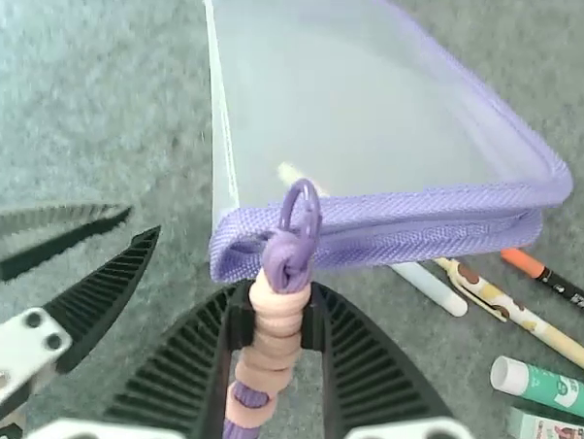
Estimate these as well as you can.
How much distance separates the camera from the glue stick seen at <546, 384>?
25.9 centimetres

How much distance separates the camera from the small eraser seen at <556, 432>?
25.9 centimetres

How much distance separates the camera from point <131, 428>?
7.6 centimetres

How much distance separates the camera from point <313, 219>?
12.3 centimetres

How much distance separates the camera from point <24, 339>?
15.7 centimetres

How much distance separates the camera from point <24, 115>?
29.5 centimetres

